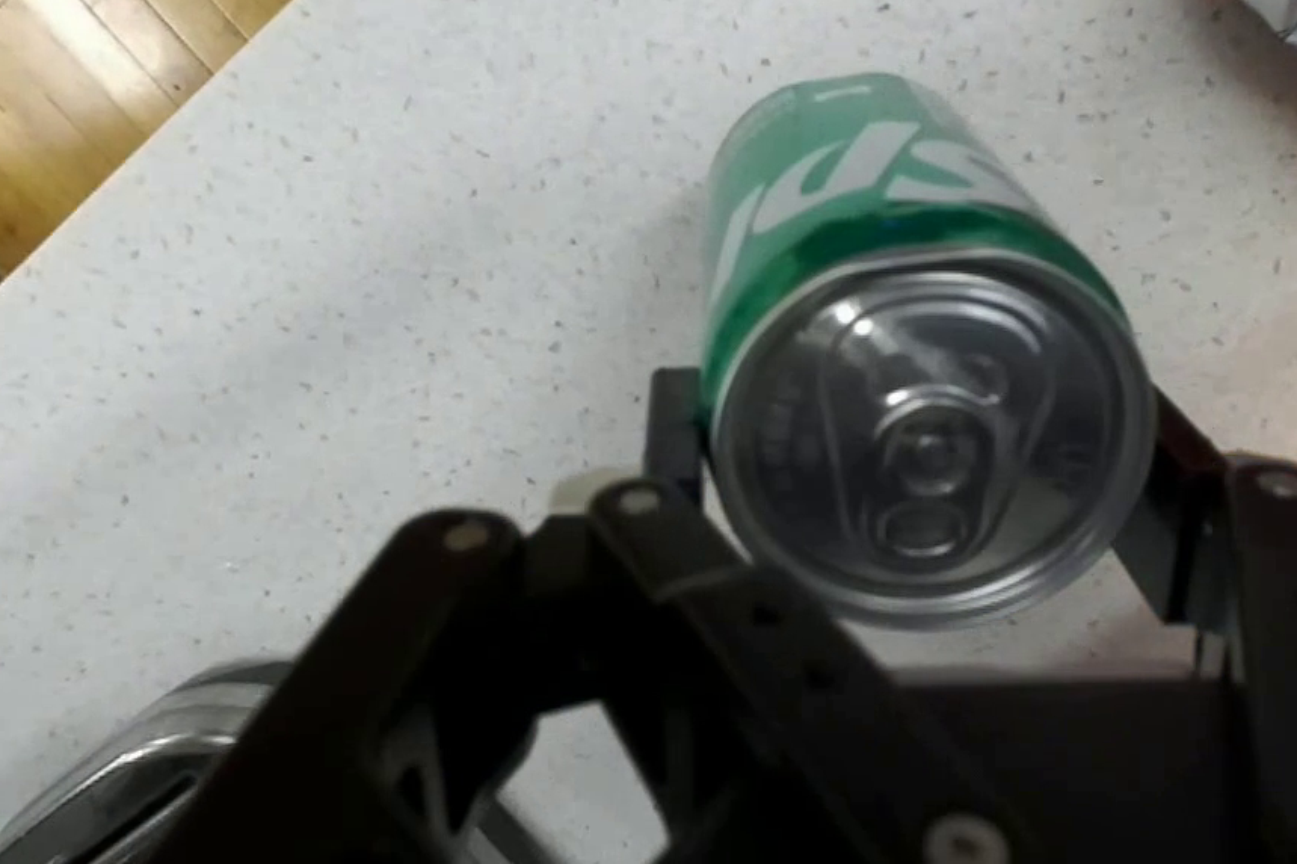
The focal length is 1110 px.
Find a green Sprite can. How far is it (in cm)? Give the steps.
Location: (926, 385)
Endpoints: (702, 379), (1125, 318)
Size in pixels = √((1125 - 702)² + (379 - 318)²) = 427 px
Real size ≈ 5.0 cm
Distance from the camera = focal length × real size / size in pixels = 1110 × 5.0 / 427 = 13.0 cm
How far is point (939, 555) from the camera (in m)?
0.137
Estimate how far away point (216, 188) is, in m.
0.289
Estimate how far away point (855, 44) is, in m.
0.255
